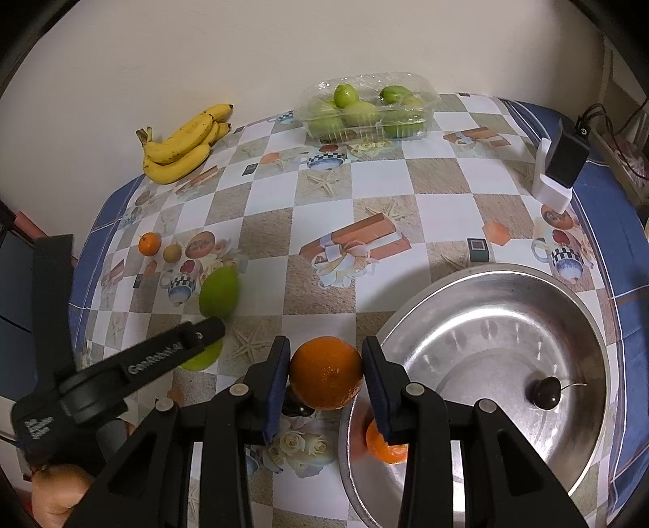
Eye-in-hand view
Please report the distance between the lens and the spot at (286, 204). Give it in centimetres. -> Roughly 28 centimetres.
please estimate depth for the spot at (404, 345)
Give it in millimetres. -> Roughly 171 millimetres.
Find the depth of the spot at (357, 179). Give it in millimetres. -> Roughly 265 millimetres.
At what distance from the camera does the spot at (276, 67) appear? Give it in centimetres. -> Roughly 31 centimetres.
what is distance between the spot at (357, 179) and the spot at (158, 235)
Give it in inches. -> Roughly 13 inches.
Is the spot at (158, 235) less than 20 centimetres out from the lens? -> No.
